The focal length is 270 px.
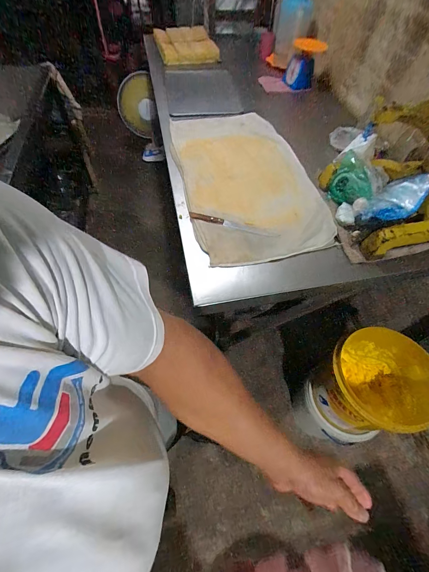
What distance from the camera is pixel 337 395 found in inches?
32.22

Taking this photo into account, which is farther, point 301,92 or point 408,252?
point 301,92

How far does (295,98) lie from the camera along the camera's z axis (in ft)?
5.16

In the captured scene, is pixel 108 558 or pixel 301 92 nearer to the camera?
pixel 108 558

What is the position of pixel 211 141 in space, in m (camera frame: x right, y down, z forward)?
(-0.014, -0.593, 1.105)

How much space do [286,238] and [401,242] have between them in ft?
0.98

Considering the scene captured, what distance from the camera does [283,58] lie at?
1.59 meters

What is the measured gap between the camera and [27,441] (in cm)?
14.6

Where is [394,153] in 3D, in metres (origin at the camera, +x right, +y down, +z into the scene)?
(0.642, -0.472, 0.959)

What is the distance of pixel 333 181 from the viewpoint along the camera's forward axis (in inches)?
34.46

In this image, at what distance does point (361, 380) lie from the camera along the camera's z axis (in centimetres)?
95.6

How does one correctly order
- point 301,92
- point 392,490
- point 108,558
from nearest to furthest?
1. point 108,558
2. point 392,490
3. point 301,92

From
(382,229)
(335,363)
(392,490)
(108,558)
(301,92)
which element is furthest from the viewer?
(301,92)

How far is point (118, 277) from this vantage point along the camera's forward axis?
0.26 metres

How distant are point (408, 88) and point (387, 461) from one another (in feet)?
5.50

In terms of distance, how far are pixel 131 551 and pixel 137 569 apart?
0.130ft

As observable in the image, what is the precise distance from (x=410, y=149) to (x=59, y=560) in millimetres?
1283

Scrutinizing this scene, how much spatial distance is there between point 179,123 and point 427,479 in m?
1.80

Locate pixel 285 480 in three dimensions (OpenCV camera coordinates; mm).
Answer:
(94, 258, 356)

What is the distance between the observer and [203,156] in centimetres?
106.1

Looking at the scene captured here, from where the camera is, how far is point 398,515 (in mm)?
1081

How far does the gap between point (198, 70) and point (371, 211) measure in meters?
1.54

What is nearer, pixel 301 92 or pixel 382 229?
pixel 382 229
